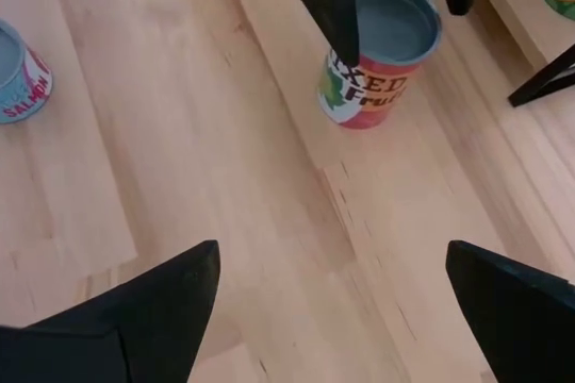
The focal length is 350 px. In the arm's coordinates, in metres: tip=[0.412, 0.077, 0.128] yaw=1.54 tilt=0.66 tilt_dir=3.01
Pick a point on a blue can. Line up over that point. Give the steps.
Blue can: pixel (6, 68)
Going straight down, the gripper lands at: (307, 278)
Error right in the picture: about -0.206 m
Error up in the picture: about 0.134 m
Picture right, in the arm's axes = (cos(yaw), sin(yaw)) = (cos(1.54), sin(1.54)) = (0.031, 1.000)
Picture up, in the arm's axes = (-sin(yaw), cos(yaw)) = (-1.000, 0.031)
Move = error right * picture right + error up * picture up = -0.206 * (0.031, 1.000) + 0.134 * (-1.000, 0.031) = (-0.140, -0.202) m
New position = tip + move = (0.412, 0.077) + (-0.140, -0.202) = (0.272, -0.125) m
Distance to move = sqrt((-0.140)^2 + (-0.202)^2) = 0.246 m
Lined up before the move (within 0.02 m)? 0.246 >= 0.02, so no
